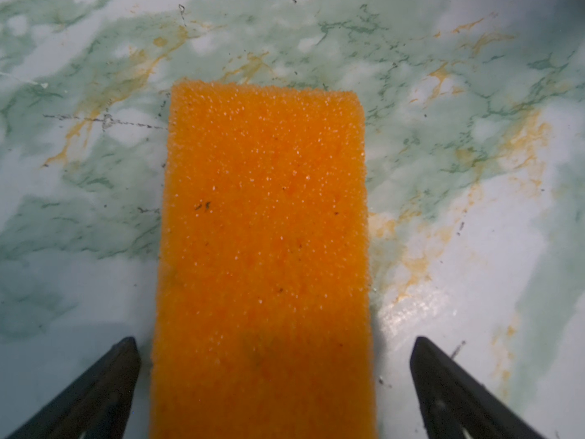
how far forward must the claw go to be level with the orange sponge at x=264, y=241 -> Around 14 millimeters.
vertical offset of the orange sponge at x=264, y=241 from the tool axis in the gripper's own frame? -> 33 millimeters up.
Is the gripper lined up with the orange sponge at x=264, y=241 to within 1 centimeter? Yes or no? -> No.
